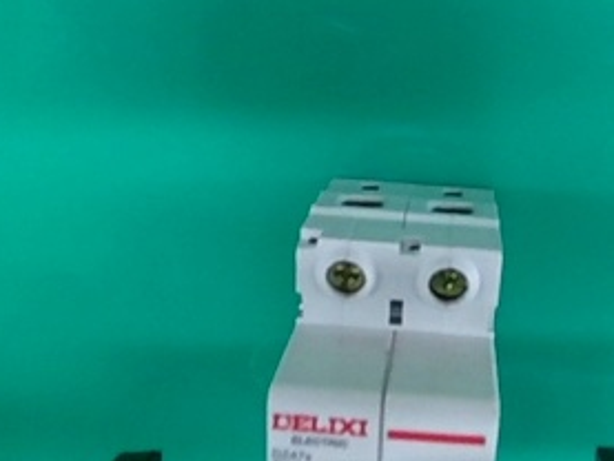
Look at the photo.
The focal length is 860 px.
**Question:** For the surface at (510,320) and the surface at (484,233), whose distance to the camera is larger?
[A] the surface at (510,320)
[B] the surface at (484,233)
**Answer:** A

**Question:** How much is the distance from the surface at (393,426) to the surface at (78,118)?
[A] 0.101 m
[B] 0.054 m
**Answer:** A

**Question:** How far does the camera sit from the surface at (136,457)?
[A] 0.096 m
[B] 0.156 m
**Answer:** B

**Question:** How far into the scene is the surface at (80,444), counting from the camera?
[A] 0.225 m
[B] 0.352 m
[C] 0.144 m
**Answer:** A

**Question:** What's the depth of the surface at (393,426) in this frame?
[A] 0.058 m
[B] 0.037 m
[C] 0.089 m
[D] 0.138 m
**Answer:** D

